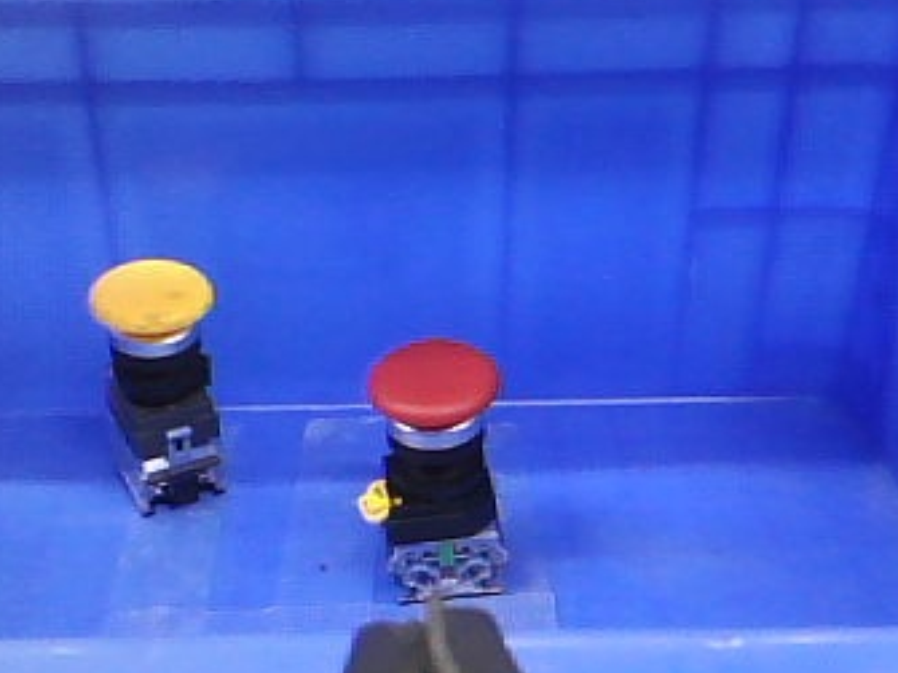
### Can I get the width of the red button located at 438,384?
Approximately 3.7cm.

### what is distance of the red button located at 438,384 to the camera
The camera is 37.8cm from the red button located at 438,384.

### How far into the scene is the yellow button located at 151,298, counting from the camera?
41.8cm from the camera.

